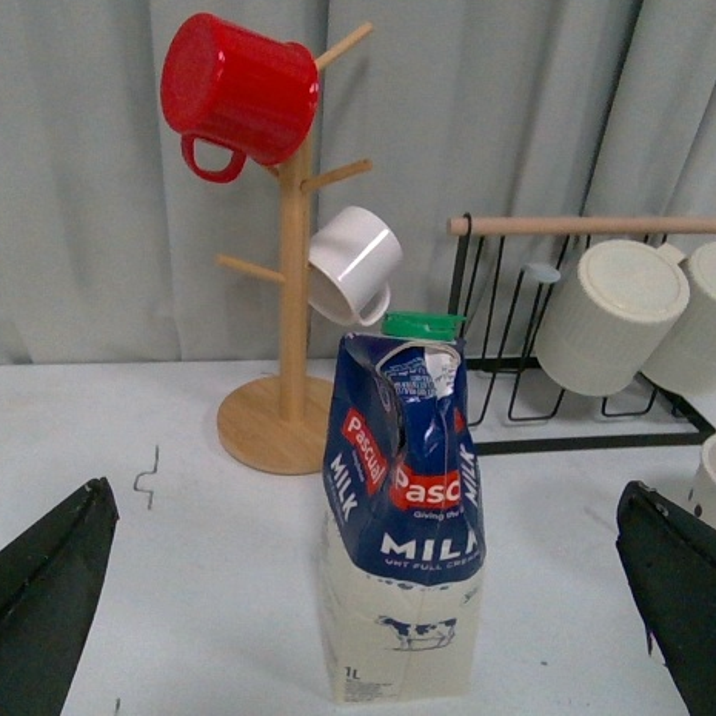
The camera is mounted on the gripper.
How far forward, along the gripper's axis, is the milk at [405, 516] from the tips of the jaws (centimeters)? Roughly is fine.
The approach-axis offset between the TCP and the milk at [405, 516] is 10 cm.
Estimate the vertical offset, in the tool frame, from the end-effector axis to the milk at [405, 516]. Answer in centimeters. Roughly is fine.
The up/down offset of the milk at [405, 516] from the tool axis, in gripper coordinates, is 10 cm down.
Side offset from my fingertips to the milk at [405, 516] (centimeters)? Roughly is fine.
The lateral shift required before the jaws line up with the milk at [405, 516] is 3 cm to the right.
